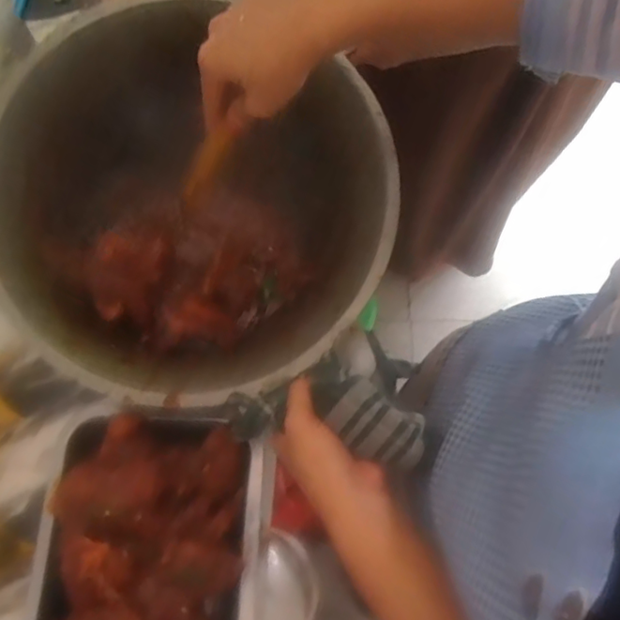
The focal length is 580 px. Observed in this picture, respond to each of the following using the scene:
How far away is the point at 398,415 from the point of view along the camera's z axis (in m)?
0.42

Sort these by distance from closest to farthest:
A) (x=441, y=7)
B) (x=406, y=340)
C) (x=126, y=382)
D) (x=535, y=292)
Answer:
(x=441, y=7) < (x=126, y=382) < (x=535, y=292) < (x=406, y=340)

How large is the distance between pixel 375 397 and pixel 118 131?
0.36m

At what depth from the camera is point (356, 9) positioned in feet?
1.13

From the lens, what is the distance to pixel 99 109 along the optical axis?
53.3 centimetres

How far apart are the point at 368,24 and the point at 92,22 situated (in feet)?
0.92

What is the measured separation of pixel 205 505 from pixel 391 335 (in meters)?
0.83

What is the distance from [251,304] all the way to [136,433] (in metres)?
0.16

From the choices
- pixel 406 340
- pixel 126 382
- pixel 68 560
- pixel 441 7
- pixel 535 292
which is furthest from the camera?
pixel 406 340

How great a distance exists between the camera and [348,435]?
417 millimetres

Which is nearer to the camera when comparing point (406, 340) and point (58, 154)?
point (58, 154)

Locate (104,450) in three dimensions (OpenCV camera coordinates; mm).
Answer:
(-180, 123, 501)

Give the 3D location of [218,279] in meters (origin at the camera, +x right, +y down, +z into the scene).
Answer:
(-0.086, -0.029, 0.535)

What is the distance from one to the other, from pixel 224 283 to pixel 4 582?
32.8 centimetres

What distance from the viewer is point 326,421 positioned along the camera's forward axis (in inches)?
16.63

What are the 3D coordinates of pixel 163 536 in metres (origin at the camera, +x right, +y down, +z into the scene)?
(-0.116, 0.179, 0.460)

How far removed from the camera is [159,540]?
17.99 inches

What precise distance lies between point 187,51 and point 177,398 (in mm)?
320

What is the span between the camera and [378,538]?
38.6 cm

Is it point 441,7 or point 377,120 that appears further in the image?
point 377,120

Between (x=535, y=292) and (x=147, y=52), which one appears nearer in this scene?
(x=147, y=52)

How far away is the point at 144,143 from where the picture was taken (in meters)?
0.52

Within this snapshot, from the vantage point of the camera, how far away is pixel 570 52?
368 mm
